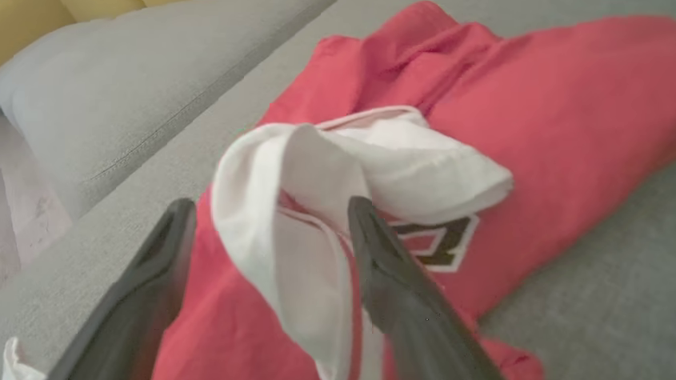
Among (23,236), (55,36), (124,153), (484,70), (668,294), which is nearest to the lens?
(668,294)

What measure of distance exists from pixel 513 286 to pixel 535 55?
9.8 centimetres

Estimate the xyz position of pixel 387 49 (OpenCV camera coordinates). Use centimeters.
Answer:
(2.8, -8.1, 23.0)

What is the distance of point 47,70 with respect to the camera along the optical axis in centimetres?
96.9

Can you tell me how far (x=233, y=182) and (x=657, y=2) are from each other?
0.842 feet

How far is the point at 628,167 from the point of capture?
0.139 metres

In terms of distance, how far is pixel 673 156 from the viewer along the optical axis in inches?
6.13

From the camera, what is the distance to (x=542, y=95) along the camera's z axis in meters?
0.159

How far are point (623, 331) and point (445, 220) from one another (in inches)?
2.35

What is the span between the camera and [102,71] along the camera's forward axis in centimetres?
66.4

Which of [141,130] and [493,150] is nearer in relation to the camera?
[493,150]

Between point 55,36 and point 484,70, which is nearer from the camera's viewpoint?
point 484,70

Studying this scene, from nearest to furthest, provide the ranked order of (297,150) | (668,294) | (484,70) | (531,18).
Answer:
(297,150), (668,294), (484,70), (531,18)

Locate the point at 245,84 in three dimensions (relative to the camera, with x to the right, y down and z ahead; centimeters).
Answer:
(-8.8, -10.1, 36.2)

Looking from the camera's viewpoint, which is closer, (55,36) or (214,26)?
(214,26)

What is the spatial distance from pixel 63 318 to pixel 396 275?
0.212 meters

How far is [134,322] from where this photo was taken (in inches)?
2.57

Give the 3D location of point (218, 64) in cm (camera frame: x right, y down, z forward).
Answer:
(-16.7, -17.8, 52.9)

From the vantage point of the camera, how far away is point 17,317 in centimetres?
22.1

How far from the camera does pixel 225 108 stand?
0.333 metres

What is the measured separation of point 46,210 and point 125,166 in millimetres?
1028

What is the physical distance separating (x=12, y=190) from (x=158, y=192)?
1691 mm

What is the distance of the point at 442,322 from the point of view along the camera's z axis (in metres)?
0.073
